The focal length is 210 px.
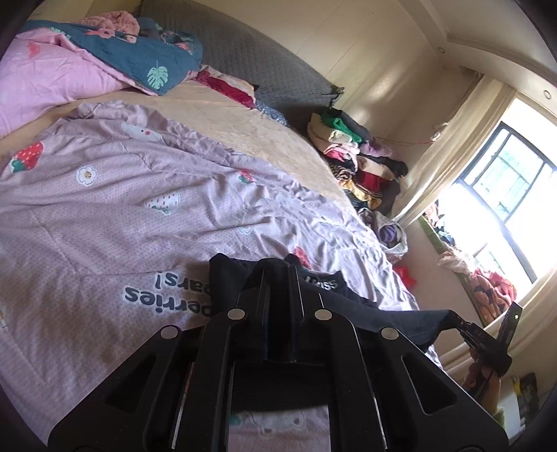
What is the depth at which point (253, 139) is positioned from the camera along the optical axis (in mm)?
890

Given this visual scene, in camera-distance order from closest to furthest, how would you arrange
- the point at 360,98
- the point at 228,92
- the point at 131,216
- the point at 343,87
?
the point at 131,216 < the point at 228,92 < the point at 343,87 < the point at 360,98

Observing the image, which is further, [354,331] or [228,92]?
[228,92]

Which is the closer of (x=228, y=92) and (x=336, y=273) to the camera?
(x=336, y=273)

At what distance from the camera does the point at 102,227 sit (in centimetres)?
19.9

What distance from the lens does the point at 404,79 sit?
1863 millimetres

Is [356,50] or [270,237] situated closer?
[270,237]

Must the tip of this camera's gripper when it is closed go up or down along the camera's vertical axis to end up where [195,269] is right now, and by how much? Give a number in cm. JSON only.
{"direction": "down", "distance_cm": 2.8}

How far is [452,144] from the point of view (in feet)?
4.624

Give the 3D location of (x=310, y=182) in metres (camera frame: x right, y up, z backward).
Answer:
(0.143, 0.173, -0.924)

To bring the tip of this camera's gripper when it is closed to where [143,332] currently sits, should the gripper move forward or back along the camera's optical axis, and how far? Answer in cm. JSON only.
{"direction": "forward", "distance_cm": 3.5}

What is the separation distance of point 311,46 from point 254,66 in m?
0.679

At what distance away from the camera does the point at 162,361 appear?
51 millimetres

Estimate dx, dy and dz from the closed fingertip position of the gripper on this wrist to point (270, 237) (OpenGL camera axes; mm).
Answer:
(-14, 4, -288)

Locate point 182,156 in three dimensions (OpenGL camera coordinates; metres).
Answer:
(-0.205, 0.140, -0.415)

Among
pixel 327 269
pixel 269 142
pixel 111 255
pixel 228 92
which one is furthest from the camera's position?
pixel 228 92

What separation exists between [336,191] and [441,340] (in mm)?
1546

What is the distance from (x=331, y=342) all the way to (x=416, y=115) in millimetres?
2994

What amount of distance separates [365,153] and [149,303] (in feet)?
6.254

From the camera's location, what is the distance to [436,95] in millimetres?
1819

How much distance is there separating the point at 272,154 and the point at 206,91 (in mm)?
682

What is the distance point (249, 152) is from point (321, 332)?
28.65 inches

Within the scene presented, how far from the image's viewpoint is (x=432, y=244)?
1.566m

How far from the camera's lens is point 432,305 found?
138.3cm

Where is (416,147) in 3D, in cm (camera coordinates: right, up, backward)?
(150.9, 81.1, -189.0)

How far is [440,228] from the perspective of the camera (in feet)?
5.607

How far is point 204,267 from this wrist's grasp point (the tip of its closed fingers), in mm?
180
